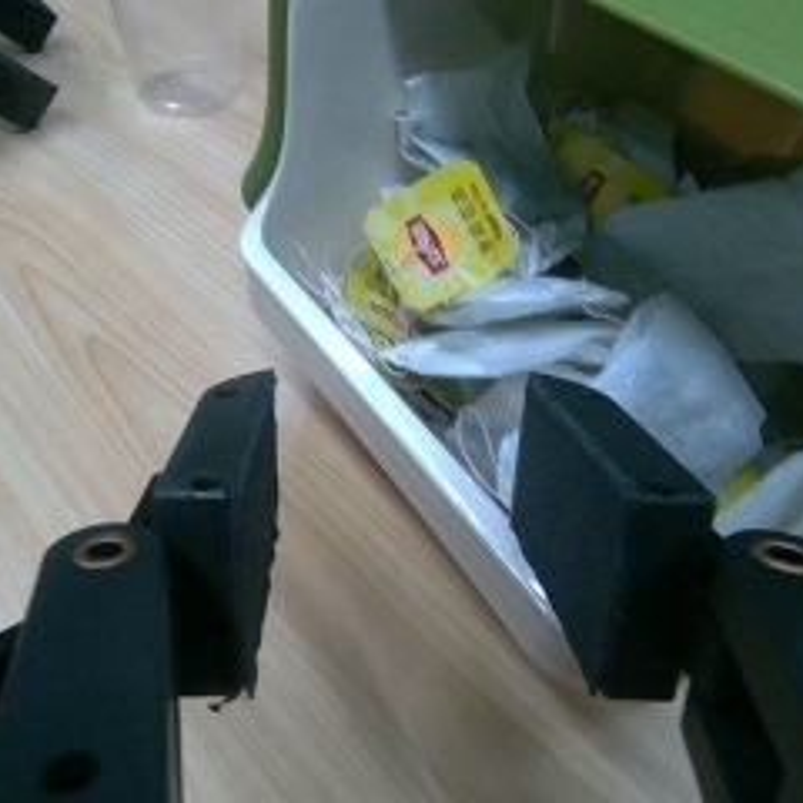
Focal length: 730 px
To grasp the yellow tag at (443, 242), the gripper must open about 30 millimetres.
The distance from the camera to the yellow tag at (443, 242) is 173 millimetres.
